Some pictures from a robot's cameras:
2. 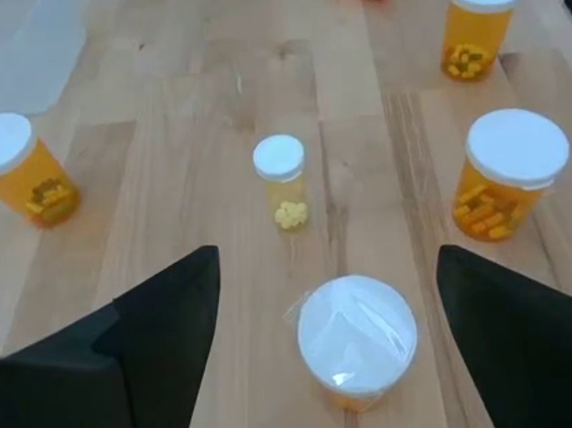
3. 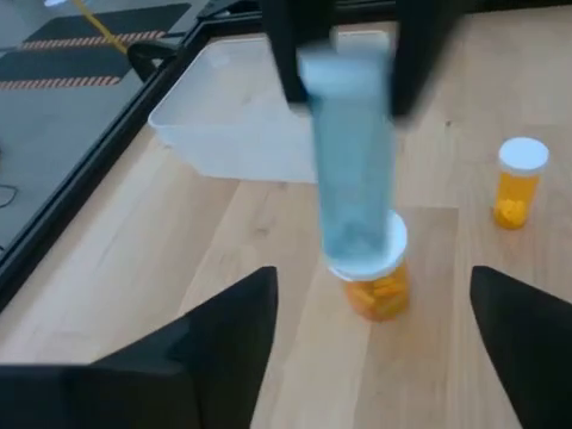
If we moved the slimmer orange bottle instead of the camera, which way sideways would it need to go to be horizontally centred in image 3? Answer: Left.
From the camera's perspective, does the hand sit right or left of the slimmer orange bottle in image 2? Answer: Right.
